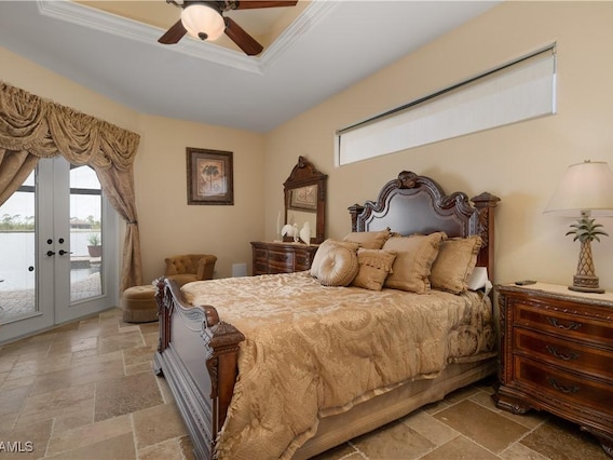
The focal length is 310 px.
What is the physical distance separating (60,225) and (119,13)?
8.67 ft

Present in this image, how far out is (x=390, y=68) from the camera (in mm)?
3414

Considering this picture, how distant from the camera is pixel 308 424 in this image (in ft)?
4.85

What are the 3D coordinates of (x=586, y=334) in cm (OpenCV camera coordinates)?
(156, 58, 175)

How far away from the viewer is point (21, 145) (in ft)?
10.3

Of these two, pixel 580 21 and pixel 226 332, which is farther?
pixel 580 21

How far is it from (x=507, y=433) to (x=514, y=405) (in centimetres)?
27

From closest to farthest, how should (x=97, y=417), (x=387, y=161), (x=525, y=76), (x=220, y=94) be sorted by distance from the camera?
(x=97, y=417), (x=525, y=76), (x=387, y=161), (x=220, y=94)

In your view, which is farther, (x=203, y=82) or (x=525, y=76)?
(x=203, y=82)

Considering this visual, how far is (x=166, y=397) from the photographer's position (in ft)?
7.44

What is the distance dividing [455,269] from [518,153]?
102 centimetres

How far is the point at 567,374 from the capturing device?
1825 millimetres

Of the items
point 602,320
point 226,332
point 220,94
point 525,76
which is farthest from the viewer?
point 220,94

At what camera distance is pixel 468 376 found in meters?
2.35

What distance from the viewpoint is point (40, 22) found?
270cm

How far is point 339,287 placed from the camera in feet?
8.31

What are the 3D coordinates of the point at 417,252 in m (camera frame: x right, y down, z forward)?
(0.87, 0.17, 2.45)

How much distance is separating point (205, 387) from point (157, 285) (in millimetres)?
1416

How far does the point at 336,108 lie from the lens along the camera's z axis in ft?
13.7

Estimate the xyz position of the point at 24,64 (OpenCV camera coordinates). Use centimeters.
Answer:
(-301, -177, 330)

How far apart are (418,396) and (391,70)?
3.14 meters

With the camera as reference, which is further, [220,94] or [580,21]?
[220,94]

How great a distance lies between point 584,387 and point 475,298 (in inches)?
29.4
